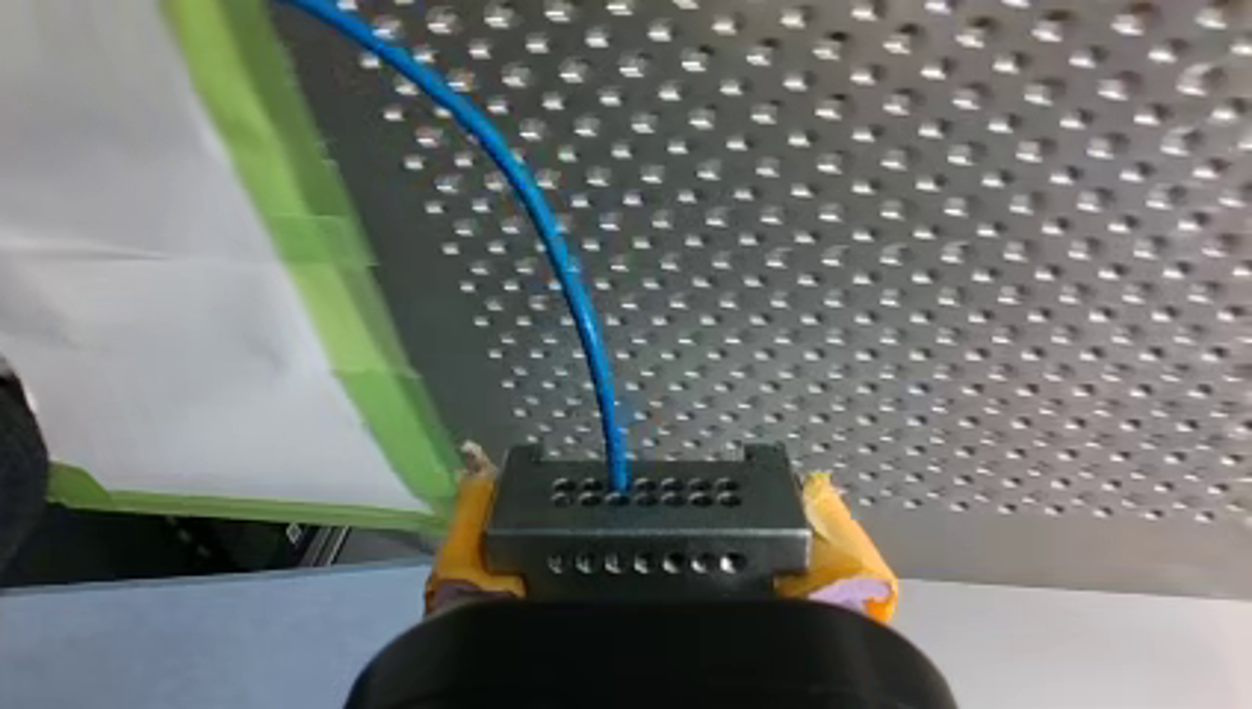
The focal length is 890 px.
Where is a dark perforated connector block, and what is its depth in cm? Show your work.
Pixel: (689, 539)
Edge pixels: (488, 522), (804, 522)
Size in the image = 804 - 488 = 316 px
Actual size ≈ 4.0 cm
Depth = focal length * actual size / size in the image = 890 * 4.0 / 316 = 11.3 cm
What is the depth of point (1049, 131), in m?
0.27
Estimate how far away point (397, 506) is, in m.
0.53
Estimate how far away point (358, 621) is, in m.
0.57
